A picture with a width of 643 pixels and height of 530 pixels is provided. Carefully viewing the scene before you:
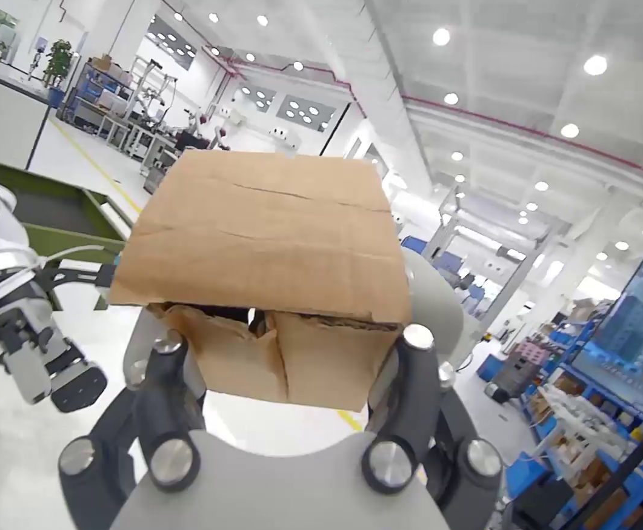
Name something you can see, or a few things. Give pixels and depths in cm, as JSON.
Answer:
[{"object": "carton", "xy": [262, 246], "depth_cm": 8.4}]

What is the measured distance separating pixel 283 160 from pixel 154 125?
6.143 m

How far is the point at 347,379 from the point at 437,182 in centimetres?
750.6

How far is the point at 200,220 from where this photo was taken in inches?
3.50

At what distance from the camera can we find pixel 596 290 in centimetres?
522.4

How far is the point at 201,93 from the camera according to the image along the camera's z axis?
5.884 metres

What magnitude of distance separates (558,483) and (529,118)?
508.4 cm

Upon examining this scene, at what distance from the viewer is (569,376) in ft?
11.909

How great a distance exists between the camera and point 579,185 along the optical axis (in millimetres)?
4928

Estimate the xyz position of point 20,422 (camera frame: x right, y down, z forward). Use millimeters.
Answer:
(-409, 217, 329)

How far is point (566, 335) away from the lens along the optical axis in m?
4.184

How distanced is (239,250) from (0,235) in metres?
0.379

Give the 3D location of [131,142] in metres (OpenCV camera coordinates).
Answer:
(-3.421, -2.201, 4.752)

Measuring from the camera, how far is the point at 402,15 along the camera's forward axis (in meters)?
4.027

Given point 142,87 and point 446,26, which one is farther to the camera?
point 142,87

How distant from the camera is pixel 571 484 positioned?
1632 millimetres

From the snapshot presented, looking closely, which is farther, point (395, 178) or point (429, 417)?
point (395, 178)

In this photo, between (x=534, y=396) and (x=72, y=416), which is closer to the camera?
(x=72, y=416)
